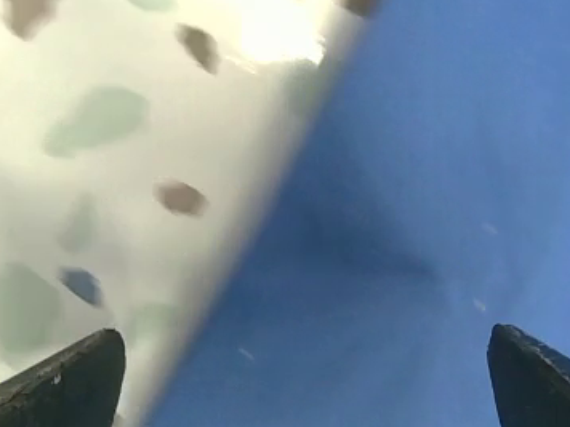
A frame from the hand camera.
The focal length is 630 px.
nearer of point (388, 5) and point (543, 394)	point (543, 394)
camera-to-point (553, 181) distance (cm)	16.7
depth of point (146, 418) (cm)	16.9
